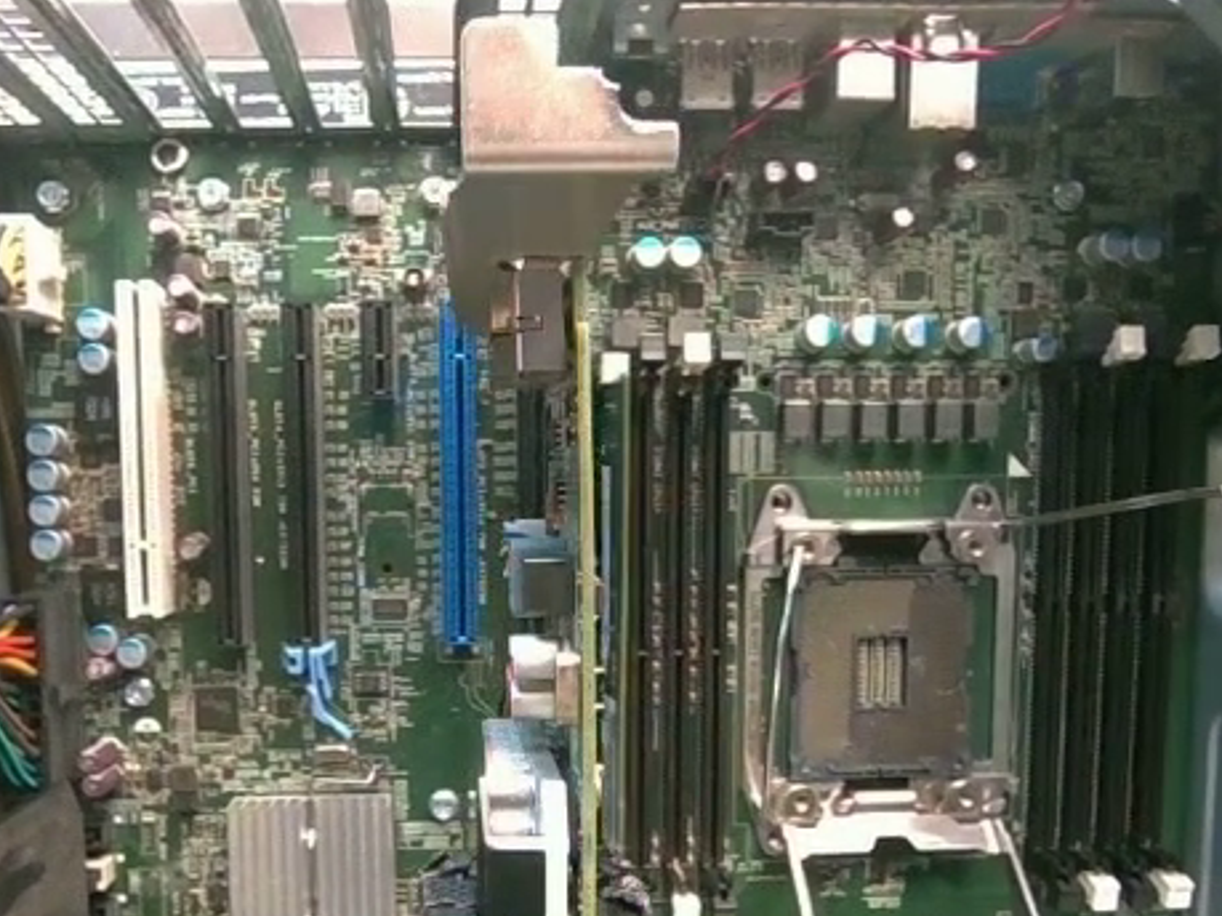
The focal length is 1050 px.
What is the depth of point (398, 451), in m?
0.282
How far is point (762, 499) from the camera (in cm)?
28.5
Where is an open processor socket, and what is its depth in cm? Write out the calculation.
Pixel: (882, 667)
Endpoints: (752, 790), (1014, 756)
Apparent size = sqrt((1014 - 752)**2 + (790 - 756)**2) = 264 px
Physical size ~ 7.5 cm
Depth = focal length * physical size / apparent size = 1050 * 7.5 / 264 = 29.8 cm
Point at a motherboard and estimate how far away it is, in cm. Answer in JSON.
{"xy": [323, 549], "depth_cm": 28.1}
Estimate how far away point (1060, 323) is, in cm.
28.3
